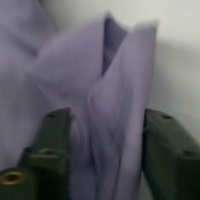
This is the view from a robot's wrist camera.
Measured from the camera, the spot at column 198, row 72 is 151 millimetres away.
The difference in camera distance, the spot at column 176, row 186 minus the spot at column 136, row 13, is -99 millimetres.
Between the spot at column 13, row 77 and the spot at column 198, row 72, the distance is 93 millimetres.
